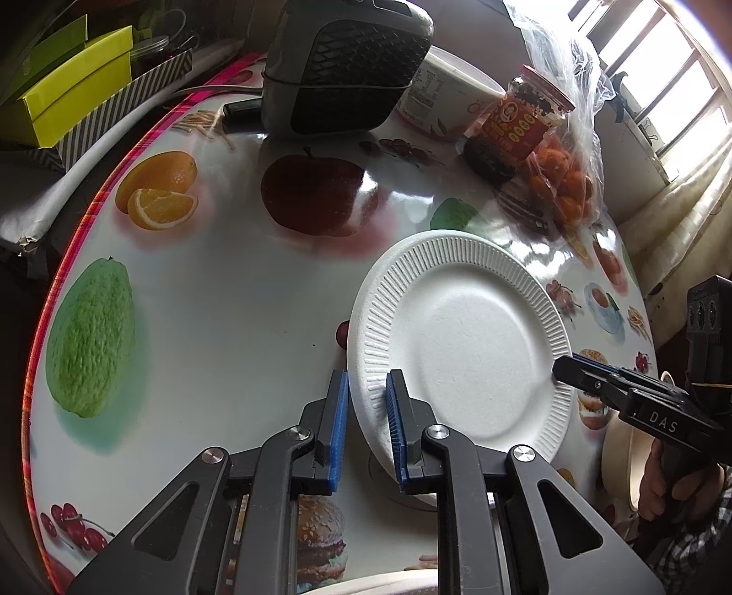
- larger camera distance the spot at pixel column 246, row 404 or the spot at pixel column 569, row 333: The spot at pixel column 569, row 333.
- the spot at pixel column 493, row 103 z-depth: 8.0 in.
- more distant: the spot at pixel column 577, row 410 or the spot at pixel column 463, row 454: The spot at pixel column 577, row 410.
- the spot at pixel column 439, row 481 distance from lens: 2.5 in.
